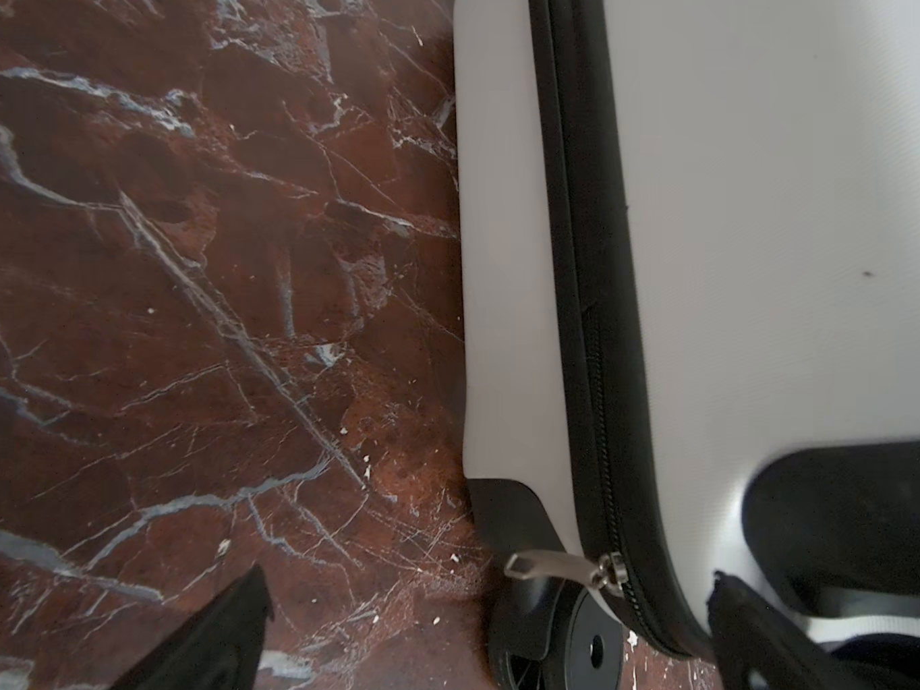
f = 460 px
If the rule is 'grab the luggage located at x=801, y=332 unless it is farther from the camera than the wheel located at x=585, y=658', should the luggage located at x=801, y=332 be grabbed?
Yes.

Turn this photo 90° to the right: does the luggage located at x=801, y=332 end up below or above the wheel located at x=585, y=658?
Below.

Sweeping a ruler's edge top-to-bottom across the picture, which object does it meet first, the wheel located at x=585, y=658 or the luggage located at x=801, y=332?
The luggage.

